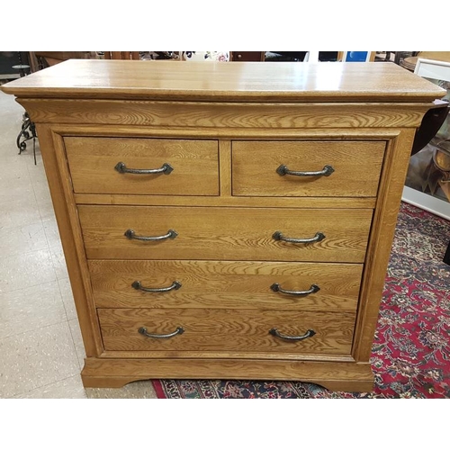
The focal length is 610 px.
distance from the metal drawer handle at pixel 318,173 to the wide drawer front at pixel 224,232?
approx 1.0 ft
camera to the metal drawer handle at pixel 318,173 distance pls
About 5.0 ft.
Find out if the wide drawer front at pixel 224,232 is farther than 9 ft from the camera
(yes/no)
No
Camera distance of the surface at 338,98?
The depth is 4.7 ft.
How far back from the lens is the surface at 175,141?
It's 5.0 ft away.
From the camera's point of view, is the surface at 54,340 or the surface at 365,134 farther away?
The more distant is the surface at 54,340.
